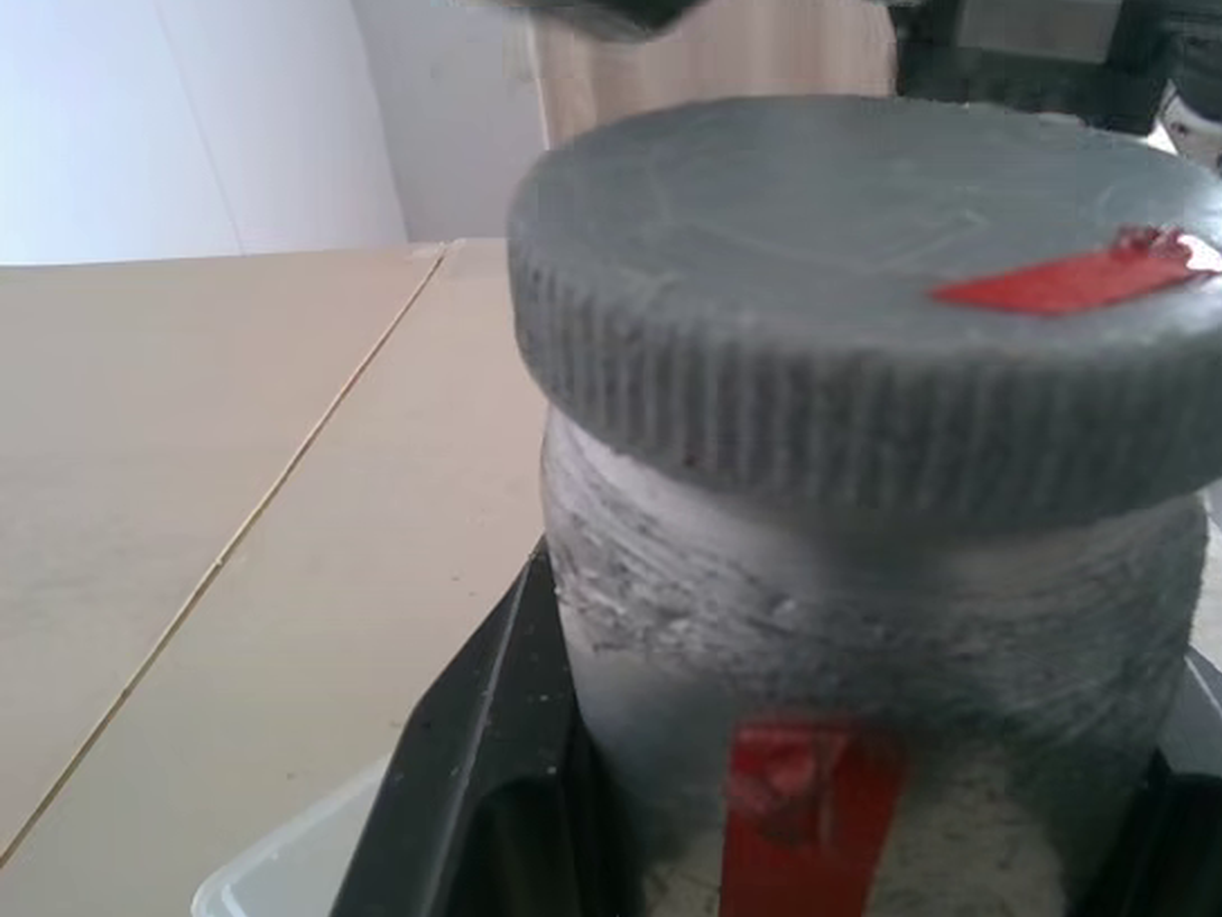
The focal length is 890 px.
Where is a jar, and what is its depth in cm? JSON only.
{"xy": [864, 678], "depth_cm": 5.4}
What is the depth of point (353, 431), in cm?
43.9
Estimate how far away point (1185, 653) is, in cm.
6.3
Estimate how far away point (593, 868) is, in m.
0.065
